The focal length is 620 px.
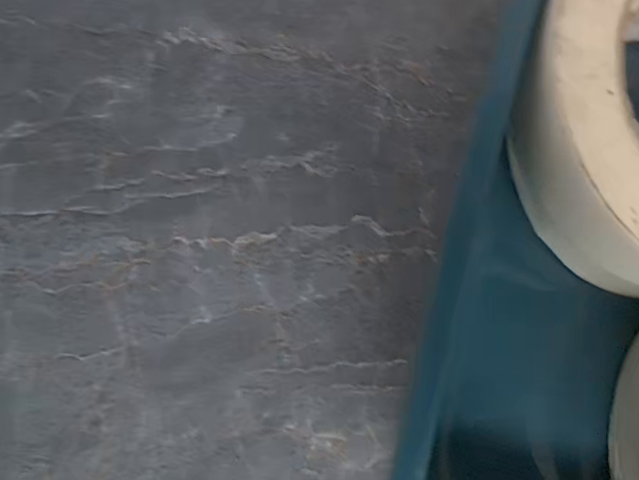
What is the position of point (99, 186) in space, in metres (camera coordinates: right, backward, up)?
(-0.061, -0.219, 0.016)

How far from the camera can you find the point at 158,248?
218mm

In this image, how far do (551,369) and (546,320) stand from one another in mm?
17

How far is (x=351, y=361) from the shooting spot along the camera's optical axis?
21.7 centimetres

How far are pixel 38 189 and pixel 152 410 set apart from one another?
0.227ft

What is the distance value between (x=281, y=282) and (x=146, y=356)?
0.138 feet

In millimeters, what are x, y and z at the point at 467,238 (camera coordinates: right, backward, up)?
(35, -146, 0)

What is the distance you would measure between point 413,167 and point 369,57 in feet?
0.132

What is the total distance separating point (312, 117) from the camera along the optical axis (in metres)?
0.222

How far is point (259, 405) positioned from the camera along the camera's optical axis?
0.706 ft

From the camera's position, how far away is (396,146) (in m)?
0.222

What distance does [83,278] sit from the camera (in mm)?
217

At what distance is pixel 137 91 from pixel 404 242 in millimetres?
95

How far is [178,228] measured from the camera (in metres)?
0.219

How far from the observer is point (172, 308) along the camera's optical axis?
0.711 feet

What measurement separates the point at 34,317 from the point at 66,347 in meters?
0.012

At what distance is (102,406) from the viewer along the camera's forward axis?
214 mm

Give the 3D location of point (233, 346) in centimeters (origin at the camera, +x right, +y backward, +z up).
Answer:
(-2.3, -21.7, -3.1)
